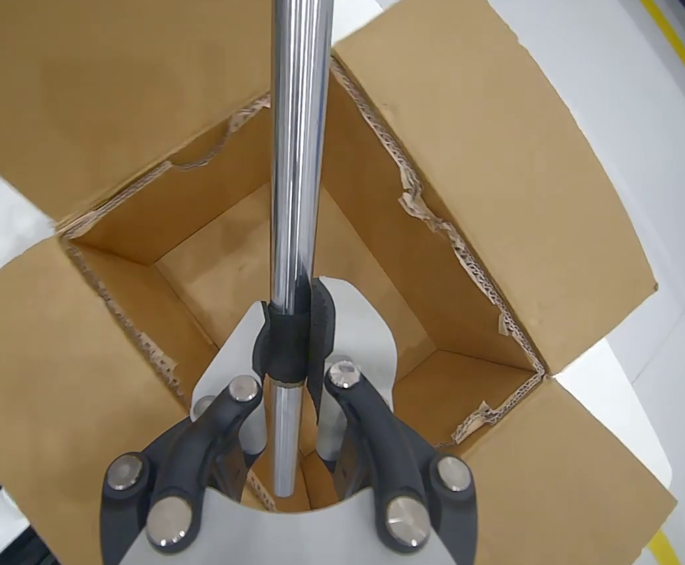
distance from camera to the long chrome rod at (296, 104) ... 0.088 meters.
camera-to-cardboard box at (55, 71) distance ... 0.142 meters.
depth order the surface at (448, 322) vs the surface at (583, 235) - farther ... The surface at (448, 322).
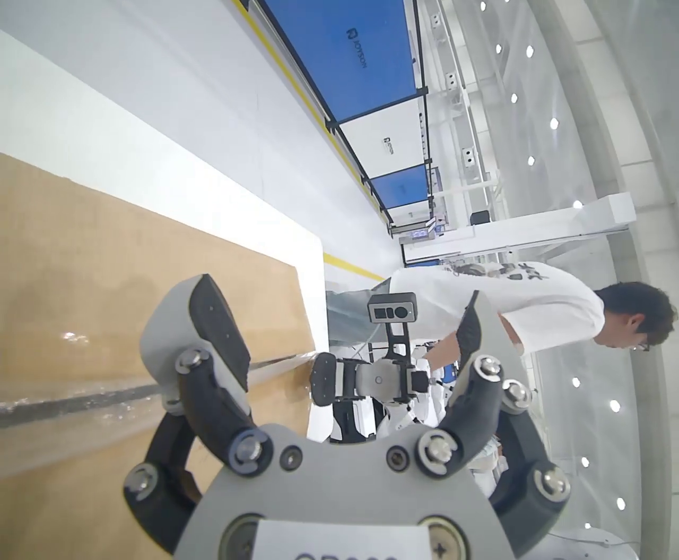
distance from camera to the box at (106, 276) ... 0.146 meters.
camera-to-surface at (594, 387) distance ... 4.560 meters.
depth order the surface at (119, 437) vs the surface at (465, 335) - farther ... The surface at (119, 437).
